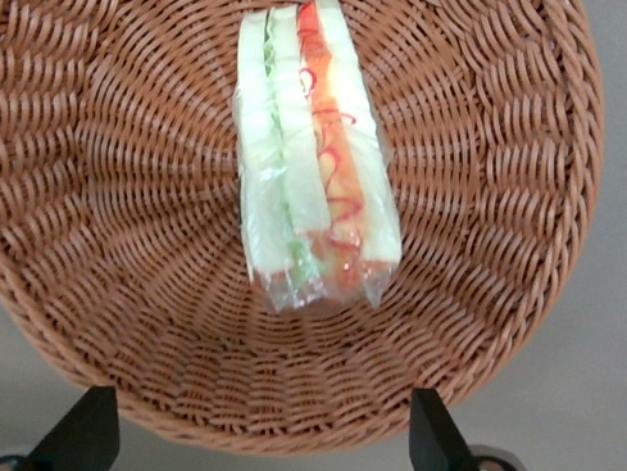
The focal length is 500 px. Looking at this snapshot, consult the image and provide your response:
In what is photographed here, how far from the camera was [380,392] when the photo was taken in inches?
10.47

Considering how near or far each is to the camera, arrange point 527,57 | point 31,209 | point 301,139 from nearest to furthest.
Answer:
point 301,139 < point 527,57 < point 31,209

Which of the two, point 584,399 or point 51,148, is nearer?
point 51,148

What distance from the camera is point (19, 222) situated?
0.796 ft

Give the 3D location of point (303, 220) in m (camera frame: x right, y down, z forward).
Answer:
(-0.003, -0.005, 0.161)

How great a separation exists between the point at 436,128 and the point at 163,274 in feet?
0.55

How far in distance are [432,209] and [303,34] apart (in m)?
0.11

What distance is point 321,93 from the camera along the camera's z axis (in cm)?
18.9

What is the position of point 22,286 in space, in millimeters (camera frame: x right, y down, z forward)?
(-141, 25, 237)

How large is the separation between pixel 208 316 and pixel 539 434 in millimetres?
220

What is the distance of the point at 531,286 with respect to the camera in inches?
9.32

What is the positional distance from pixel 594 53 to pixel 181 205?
0.21 m

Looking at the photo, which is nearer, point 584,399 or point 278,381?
point 278,381

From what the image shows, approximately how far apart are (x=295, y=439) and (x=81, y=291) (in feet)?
0.45

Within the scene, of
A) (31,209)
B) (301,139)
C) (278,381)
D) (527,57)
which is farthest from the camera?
(278,381)

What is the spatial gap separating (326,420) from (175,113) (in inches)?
7.07

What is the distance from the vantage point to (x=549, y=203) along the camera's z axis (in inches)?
9.26

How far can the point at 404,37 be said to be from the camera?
0.25m

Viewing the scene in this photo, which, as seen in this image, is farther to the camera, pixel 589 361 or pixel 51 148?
pixel 589 361

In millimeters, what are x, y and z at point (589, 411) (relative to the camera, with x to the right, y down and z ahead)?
(171, 109, 310)

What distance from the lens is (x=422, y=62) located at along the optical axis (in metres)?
0.25

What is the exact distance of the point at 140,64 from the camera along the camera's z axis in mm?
252

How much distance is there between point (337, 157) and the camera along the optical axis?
0.17 metres
